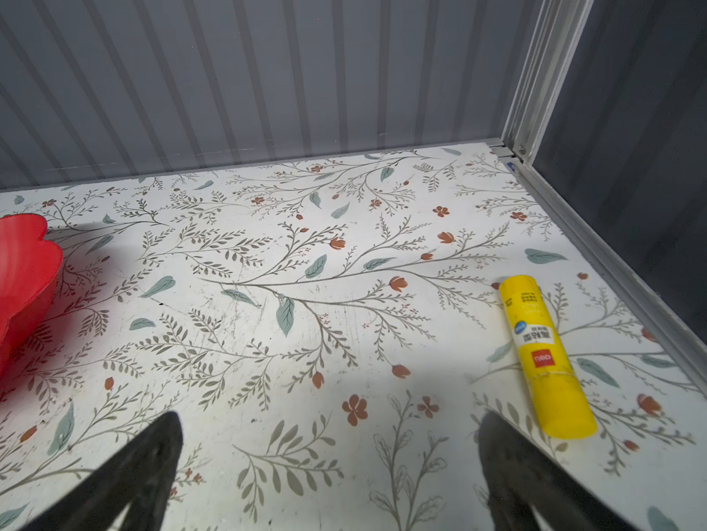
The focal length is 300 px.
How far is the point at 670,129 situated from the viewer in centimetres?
28.8

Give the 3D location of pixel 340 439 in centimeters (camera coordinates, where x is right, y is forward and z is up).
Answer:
(-0.9, 18.4, -10.0)

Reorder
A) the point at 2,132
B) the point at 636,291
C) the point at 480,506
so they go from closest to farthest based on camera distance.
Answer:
the point at 480,506
the point at 636,291
the point at 2,132

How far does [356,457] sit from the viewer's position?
0.178 metres

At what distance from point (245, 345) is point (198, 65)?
337mm

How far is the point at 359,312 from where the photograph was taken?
248 millimetres

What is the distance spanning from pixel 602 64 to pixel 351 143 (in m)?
0.294

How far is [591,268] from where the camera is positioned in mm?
275

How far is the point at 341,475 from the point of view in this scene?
17.2 cm

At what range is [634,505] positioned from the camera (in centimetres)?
16.2

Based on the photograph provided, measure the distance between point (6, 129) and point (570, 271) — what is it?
2.371ft

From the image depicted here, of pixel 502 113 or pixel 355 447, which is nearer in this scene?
pixel 355 447

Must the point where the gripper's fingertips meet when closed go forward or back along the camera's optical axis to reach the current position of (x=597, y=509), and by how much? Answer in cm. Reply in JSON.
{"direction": "back", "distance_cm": 3.2}

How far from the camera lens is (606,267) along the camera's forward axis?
28.5cm

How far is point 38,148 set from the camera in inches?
16.18

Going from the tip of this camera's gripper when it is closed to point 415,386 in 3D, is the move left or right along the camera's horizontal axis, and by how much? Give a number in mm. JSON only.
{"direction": "right", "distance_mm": 47}

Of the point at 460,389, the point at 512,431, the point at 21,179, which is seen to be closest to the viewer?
the point at 512,431

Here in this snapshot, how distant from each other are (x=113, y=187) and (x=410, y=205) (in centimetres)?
40.5

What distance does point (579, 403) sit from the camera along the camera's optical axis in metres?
0.173

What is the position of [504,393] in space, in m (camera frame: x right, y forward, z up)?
(0.098, 0.202, -0.078)

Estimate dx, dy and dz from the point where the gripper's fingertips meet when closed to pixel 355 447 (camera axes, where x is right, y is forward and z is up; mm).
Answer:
(6, 86, -53)

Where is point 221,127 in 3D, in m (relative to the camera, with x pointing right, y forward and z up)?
(-0.188, 0.408, 0.182)

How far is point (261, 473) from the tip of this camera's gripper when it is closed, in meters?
0.111

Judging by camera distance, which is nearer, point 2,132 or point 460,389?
point 460,389

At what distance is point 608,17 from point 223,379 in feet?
1.634

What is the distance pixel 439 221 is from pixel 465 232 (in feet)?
0.096

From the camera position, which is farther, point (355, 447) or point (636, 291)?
point (636, 291)
